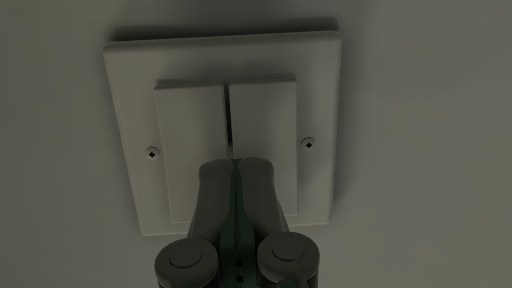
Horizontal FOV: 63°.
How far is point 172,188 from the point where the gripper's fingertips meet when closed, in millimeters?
39

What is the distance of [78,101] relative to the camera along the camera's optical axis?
0.162 meters

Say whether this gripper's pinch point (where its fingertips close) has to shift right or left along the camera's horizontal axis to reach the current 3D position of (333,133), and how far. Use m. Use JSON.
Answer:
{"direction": "right", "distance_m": 0.037}

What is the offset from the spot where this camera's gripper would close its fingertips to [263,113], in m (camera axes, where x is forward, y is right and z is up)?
(0.019, 0.009, 0.033)

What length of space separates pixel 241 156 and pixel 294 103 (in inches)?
1.14

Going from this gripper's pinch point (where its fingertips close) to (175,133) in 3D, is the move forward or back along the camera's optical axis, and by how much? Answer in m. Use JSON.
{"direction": "forward", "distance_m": 0.021}

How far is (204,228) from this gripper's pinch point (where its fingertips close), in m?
0.027

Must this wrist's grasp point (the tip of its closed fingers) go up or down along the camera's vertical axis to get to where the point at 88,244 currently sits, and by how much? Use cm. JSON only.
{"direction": "down", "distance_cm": 2.5}

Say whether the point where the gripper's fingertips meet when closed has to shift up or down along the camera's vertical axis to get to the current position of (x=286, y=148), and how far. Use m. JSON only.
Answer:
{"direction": "up", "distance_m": 0.020}

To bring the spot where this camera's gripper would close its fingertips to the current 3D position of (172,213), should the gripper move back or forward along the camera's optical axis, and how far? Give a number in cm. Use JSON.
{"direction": "forward", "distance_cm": 3.1}

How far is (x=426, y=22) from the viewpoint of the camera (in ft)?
0.509

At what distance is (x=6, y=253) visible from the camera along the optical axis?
19.4 centimetres

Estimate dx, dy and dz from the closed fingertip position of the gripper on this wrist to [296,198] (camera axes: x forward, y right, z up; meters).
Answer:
(0.032, 0.022, 0.000)

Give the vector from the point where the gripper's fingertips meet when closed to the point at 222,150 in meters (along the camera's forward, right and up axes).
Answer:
(0.025, -0.007, 0.019)

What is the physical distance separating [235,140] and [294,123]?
0.076 ft

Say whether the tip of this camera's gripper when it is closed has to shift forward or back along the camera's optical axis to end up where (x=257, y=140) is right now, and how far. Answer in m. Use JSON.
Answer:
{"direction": "forward", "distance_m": 0.024}

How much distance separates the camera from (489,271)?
0.714 ft

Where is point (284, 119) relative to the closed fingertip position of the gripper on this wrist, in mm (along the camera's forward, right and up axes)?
(21, 16, 31)

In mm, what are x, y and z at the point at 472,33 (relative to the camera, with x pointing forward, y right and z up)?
(158, 83, 42)

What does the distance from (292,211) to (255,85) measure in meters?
0.054
